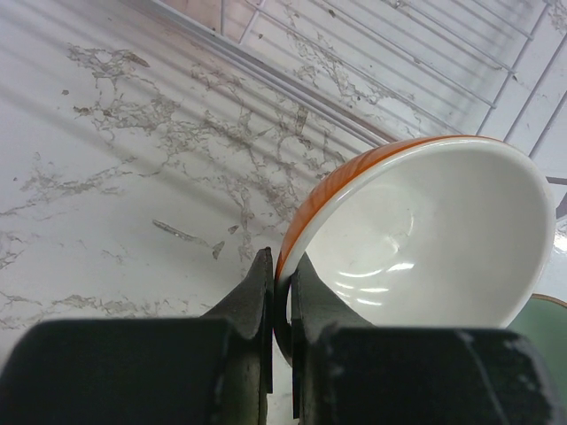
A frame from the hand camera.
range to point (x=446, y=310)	16.4 centimeters.
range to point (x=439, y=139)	10.7 centimeters.
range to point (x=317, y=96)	28.0 centimeters.
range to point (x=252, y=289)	9.8 centimeters.
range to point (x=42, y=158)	27.2 centimeters.
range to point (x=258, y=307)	8.6 centimeters.
